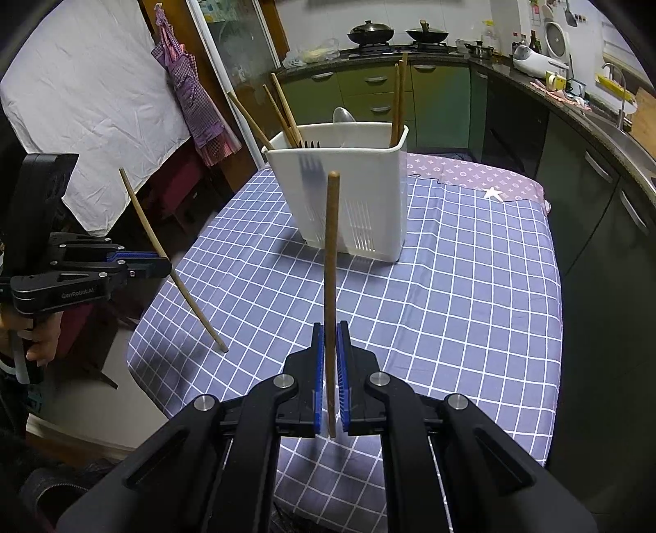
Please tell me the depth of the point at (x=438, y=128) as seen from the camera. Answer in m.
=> 1.443
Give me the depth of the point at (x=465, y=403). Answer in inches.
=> 2.5
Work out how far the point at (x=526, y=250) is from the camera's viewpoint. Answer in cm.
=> 26.7
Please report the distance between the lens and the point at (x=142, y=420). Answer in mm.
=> 974
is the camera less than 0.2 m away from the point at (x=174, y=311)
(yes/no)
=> No
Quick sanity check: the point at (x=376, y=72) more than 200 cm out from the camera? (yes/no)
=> No
